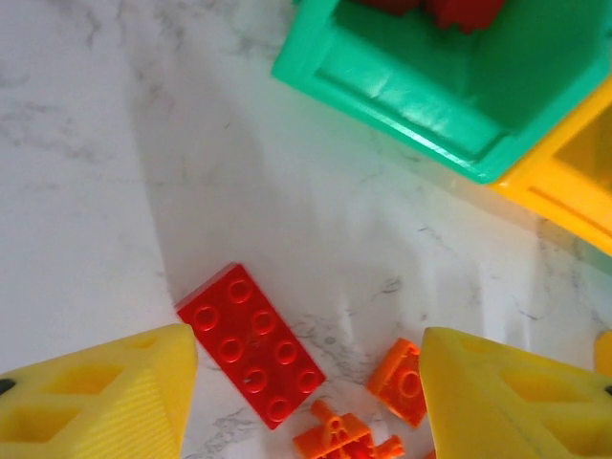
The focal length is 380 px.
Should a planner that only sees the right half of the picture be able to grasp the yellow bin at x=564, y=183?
Yes.
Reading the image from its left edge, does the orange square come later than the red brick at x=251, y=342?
Yes.
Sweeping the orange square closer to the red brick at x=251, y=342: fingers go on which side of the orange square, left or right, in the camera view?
Right.
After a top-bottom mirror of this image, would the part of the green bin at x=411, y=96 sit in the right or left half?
Right.
